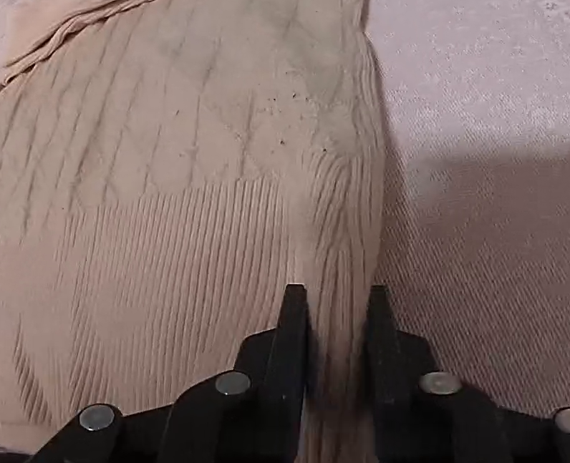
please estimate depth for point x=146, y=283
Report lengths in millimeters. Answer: 175 mm
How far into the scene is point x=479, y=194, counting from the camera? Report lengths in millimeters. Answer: 137 mm
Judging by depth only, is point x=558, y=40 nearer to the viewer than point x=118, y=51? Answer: Yes
